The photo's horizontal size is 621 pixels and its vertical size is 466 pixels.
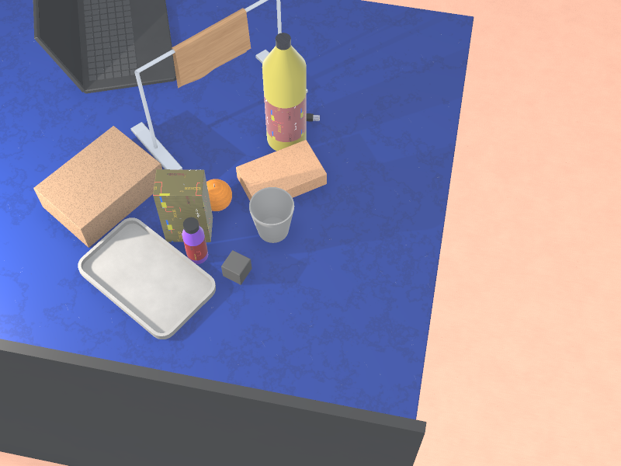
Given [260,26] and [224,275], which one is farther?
[260,26]

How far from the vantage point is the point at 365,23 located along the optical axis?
2.091 m

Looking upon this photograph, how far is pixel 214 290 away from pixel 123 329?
19.3 centimetres

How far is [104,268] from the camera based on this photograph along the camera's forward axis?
1739mm

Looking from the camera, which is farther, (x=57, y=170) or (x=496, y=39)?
(x=496, y=39)

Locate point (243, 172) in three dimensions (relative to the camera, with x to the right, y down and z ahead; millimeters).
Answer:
(-142, -129, 1817)

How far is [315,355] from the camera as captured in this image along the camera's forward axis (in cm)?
164.6

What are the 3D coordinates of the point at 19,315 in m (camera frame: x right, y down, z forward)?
(-0.572, 0.163, 1.688)

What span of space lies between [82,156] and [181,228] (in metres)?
0.272

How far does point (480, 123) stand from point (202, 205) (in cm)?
136.5

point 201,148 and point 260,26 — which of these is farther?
point 260,26

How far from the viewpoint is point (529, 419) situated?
225.2cm

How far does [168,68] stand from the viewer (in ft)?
6.563

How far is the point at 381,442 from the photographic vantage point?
1.524 meters

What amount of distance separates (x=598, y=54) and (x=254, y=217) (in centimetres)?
172.3

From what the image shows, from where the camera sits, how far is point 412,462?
158.8 cm

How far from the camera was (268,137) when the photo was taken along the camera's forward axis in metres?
1.880
